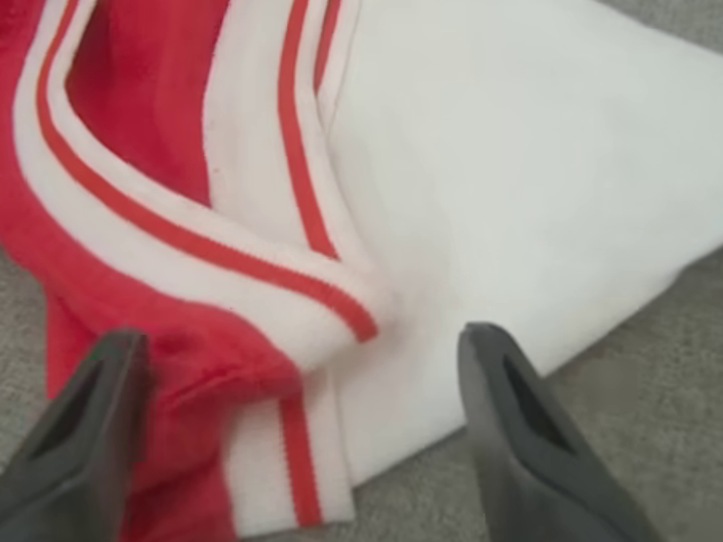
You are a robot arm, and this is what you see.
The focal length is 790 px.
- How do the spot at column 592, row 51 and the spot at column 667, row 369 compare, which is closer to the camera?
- Checking the spot at column 592, row 51 against the spot at column 667, row 369, the one with less depth is the spot at column 667, row 369.
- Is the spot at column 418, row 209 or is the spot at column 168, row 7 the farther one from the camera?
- Comparing how far the spot at column 418, row 209 and the spot at column 168, row 7 are from the camera, the farther is the spot at column 168, row 7.
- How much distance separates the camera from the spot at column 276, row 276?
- The distance between the lens and the spot at column 276, row 276 is 11.0 cm.
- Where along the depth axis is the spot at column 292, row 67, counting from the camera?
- The spot at column 292, row 67 has a depth from the camera of 14.8 cm.
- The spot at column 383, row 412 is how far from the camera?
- Seen from the camera, the spot at column 383, row 412 lies at a depth of 10.9 cm.
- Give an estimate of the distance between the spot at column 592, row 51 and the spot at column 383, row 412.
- The direct distance between the spot at column 592, row 51 and the spot at column 383, row 412 works out to 7.2 cm.
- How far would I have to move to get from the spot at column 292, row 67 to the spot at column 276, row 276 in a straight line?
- Measured in 3D, the distance from the spot at column 292, row 67 to the spot at column 276, row 276 is 5.5 cm.
